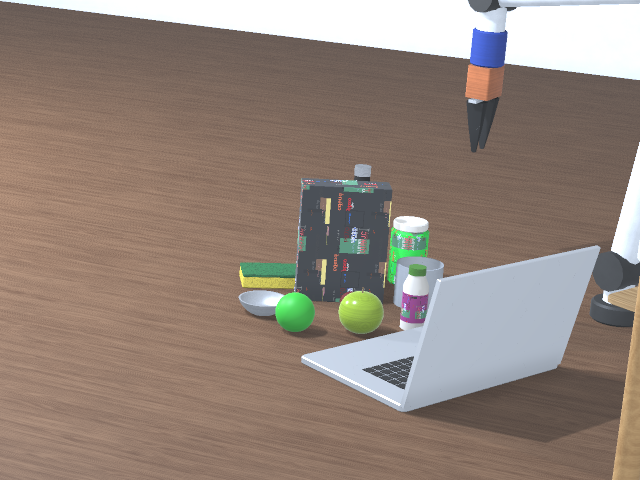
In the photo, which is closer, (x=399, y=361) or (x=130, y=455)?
(x=130, y=455)

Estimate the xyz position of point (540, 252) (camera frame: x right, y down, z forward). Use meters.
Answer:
(0.457, 0.026, 3.014)

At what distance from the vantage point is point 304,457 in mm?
1978

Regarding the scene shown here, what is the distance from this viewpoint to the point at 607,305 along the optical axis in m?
2.592

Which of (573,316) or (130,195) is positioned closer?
(573,316)

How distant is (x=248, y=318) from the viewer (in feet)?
8.212

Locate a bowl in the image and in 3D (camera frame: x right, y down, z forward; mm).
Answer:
[260, 302], at (-105, 110, 2563)

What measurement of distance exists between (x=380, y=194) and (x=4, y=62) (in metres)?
2.476

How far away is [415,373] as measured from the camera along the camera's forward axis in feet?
6.953

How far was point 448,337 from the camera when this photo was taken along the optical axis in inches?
83.77

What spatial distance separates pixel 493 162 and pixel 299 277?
1315 millimetres

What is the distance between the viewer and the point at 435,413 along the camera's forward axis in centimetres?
215.6

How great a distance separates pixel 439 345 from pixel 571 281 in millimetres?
276

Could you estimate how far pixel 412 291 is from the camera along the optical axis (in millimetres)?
2475

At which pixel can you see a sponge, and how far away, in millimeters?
(267,275), 2658 millimeters

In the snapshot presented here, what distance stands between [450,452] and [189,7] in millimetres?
4020

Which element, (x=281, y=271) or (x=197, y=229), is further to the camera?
(x=197, y=229)

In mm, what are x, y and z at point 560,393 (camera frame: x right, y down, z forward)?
(375, 239, 2266)

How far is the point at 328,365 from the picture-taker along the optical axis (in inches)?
89.83
